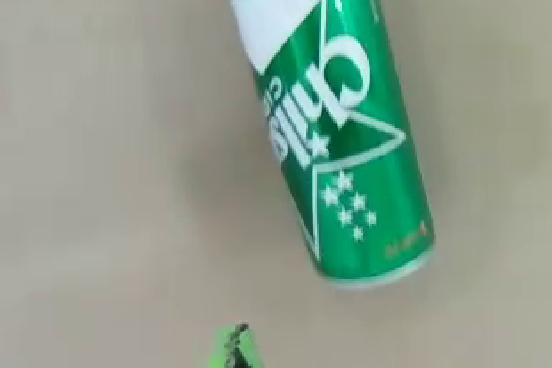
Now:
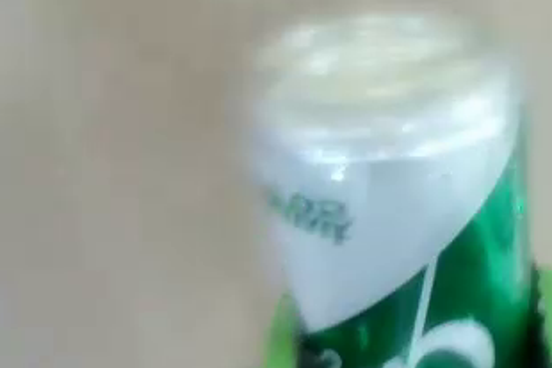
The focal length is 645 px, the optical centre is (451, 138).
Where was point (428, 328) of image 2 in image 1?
moved
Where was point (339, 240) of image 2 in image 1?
moved
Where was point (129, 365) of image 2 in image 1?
out of view
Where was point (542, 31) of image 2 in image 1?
out of view
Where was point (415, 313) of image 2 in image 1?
moved
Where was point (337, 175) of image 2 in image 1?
moved
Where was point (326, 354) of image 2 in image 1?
on the gripper
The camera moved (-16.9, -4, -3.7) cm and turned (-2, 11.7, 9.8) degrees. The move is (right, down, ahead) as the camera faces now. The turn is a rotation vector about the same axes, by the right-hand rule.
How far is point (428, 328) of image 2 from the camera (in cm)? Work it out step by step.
In image 1: it moved, so can't triangulate
Estimated depth: about 11.1 cm
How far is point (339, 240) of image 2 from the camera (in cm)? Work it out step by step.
In image 1: it moved, so can't triangulate
Estimated depth: about 10.7 cm
